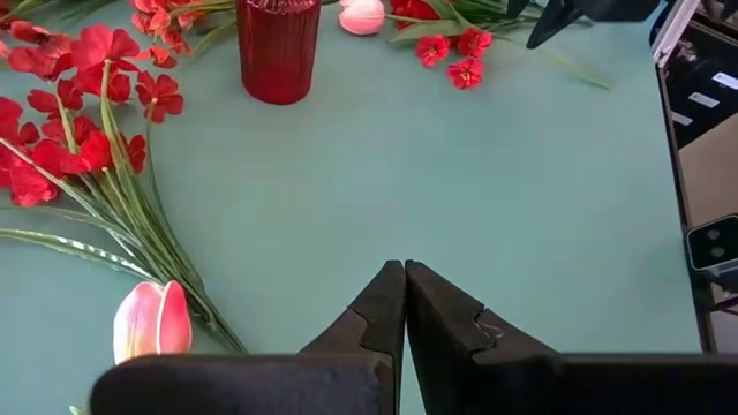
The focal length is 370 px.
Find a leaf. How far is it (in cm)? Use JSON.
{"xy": [446, 28], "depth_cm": 39.2}
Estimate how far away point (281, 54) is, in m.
0.274
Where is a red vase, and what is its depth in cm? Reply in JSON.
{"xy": [278, 22], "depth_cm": 25.2}
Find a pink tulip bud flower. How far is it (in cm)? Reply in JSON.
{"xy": [152, 327], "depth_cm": 18.6}
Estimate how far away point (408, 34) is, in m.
0.384
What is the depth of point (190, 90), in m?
0.299
